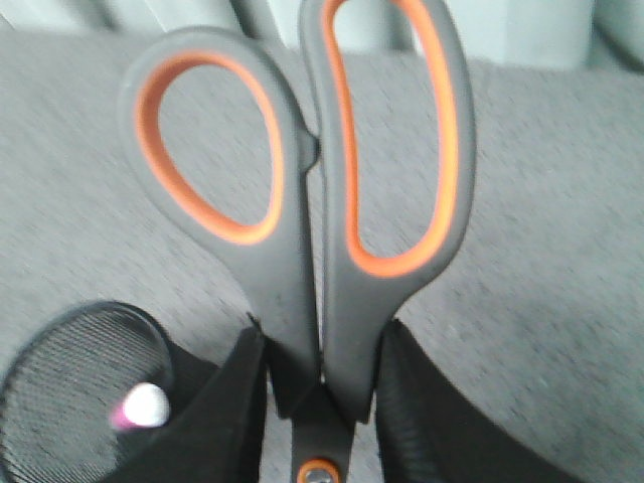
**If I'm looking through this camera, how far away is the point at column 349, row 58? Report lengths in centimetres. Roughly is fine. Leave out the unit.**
41

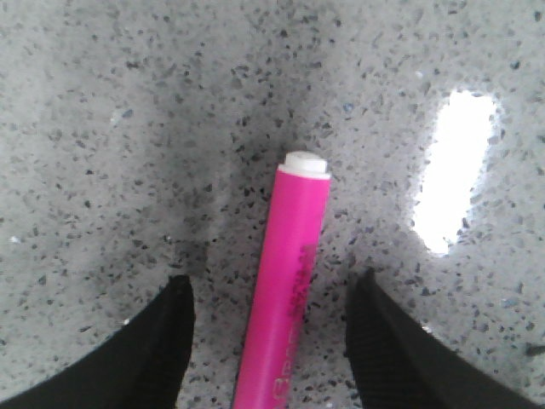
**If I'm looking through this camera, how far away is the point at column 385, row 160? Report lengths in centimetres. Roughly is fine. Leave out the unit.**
12

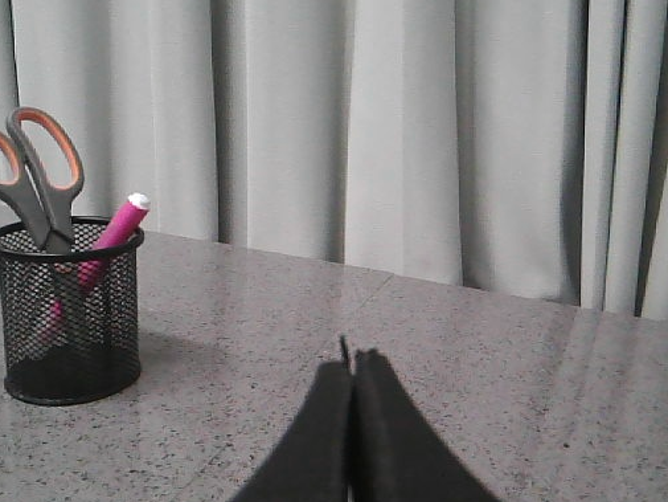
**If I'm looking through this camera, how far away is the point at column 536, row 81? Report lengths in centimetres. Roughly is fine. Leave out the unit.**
62

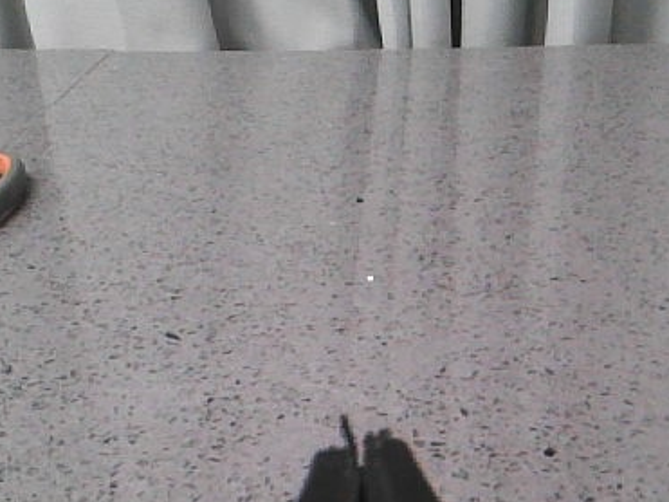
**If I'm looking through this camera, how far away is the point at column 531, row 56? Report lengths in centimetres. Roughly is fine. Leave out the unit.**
57

